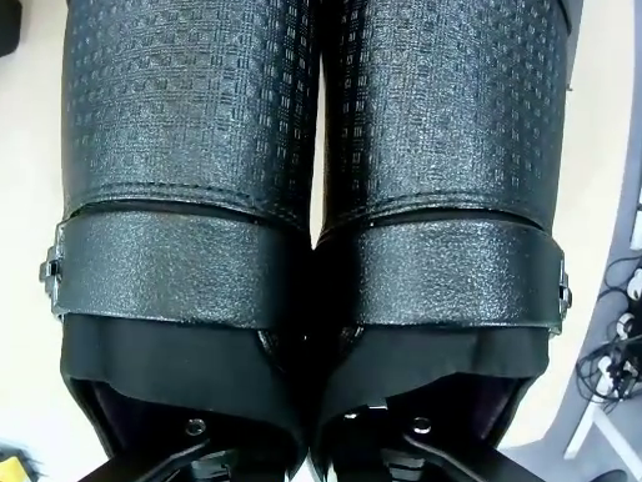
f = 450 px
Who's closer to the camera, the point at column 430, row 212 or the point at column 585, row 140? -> point at column 430, row 212
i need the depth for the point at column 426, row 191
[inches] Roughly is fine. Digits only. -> 4
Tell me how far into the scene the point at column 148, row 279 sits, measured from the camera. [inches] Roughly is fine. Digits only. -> 3
